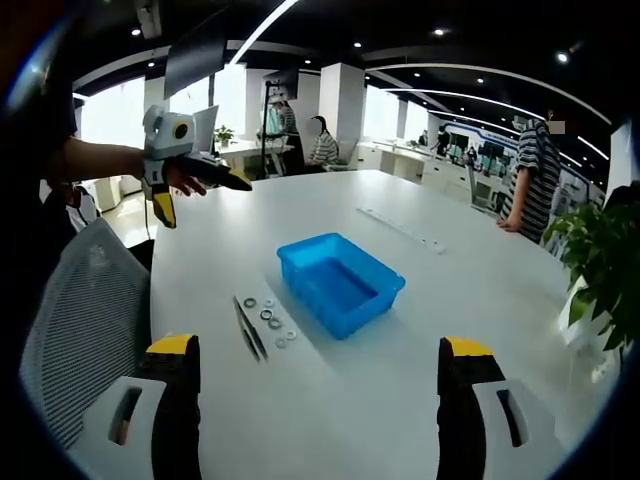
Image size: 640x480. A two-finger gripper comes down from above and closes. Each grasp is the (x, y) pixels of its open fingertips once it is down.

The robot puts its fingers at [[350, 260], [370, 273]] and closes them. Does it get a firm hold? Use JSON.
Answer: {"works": false, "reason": "too_narrow"}

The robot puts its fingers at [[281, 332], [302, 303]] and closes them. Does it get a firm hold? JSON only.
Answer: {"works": false, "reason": "finger_hits_object"}

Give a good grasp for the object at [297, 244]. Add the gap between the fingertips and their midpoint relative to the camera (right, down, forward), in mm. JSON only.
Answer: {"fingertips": [[289, 302], [321, 287]], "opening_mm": 53, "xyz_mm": [-21, 70, 288]}

